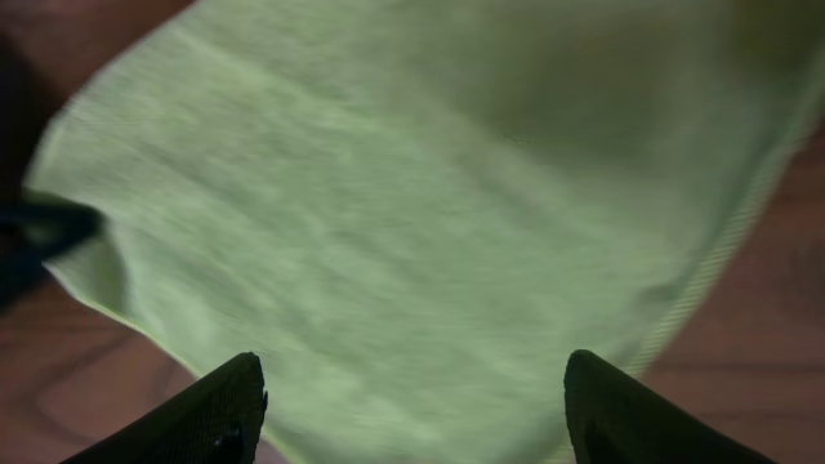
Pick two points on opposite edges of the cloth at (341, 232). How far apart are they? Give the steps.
Physical size ≈ 31.8 cm
Edges: (103, 232), (744, 232)
Size in pixels = 744 - 103 = 641 px
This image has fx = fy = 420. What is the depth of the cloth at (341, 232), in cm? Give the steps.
Distance from the camera = focal length · physical size / size in pixels = 420 · 31.8 / 641 = 20.8 cm
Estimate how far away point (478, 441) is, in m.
0.201
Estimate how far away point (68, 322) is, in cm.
24.8
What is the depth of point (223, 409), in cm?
7.6
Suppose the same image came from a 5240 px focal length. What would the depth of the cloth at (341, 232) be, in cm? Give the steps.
Distance from the camera = focal length · physical size / size in pixels = 5240 · 31.8 / 641 = 260.0 cm
